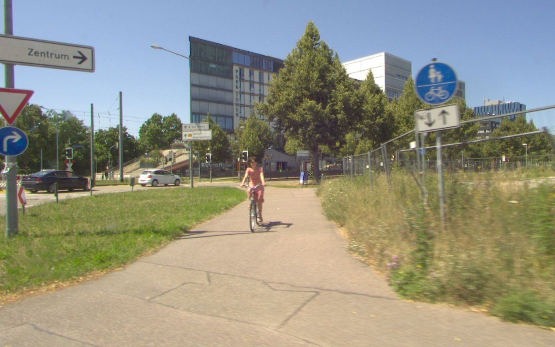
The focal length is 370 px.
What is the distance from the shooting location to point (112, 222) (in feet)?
31.7

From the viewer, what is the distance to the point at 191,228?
987 cm

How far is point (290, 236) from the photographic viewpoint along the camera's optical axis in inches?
315

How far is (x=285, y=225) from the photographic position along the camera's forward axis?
968cm

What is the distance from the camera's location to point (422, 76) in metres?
5.46

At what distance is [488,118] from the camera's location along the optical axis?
14.1 feet

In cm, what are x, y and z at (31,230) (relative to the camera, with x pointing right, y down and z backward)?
(-559, 125, -886)

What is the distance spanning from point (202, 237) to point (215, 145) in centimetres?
5989

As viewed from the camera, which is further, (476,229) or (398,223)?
(398,223)

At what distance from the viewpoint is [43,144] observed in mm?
56422

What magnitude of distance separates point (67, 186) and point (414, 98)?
1035 inches

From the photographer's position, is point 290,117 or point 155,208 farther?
point 290,117

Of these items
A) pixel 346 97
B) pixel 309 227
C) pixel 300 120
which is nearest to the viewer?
pixel 309 227

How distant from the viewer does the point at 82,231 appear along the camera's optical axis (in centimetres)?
856

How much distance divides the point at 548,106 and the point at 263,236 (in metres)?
5.81

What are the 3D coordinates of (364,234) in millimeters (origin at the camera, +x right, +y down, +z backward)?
(1444, 969, -6102)

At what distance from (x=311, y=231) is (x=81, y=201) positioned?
11.9 meters

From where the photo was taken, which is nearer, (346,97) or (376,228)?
(376,228)

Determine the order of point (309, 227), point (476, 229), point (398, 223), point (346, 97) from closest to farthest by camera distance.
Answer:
point (476, 229) < point (398, 223) < point (309, 227) < point (346, 97)

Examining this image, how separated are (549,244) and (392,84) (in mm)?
2917

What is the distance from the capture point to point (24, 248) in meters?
6.81

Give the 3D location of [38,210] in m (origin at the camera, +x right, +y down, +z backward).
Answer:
(-7.85, 1.17, -12.78)

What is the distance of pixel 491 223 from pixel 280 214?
834cm
